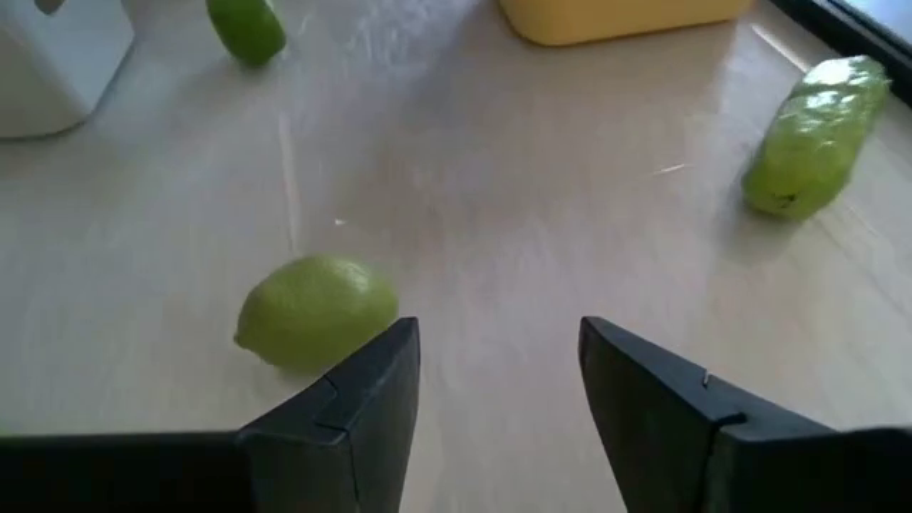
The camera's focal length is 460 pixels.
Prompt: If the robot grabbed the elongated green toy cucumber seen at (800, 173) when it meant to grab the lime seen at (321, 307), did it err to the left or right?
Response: right

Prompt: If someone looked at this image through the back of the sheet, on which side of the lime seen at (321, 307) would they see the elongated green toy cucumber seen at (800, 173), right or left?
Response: left

